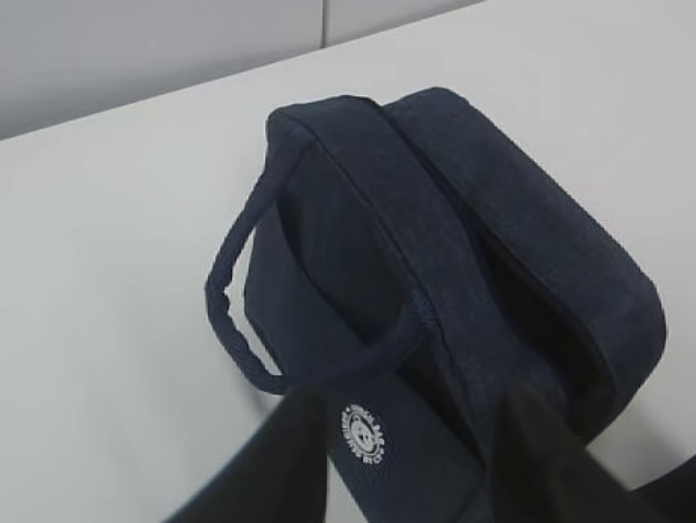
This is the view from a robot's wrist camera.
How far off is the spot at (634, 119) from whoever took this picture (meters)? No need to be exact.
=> Around 0.65 m
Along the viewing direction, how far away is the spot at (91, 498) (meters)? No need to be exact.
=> Around 0.43 m
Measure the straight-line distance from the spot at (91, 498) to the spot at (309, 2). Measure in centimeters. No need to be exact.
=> Around 40 cm
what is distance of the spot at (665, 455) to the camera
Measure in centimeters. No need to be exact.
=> Around 47 cm
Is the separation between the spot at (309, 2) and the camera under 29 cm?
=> No
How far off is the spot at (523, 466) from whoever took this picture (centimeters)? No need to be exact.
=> Around 9 cm
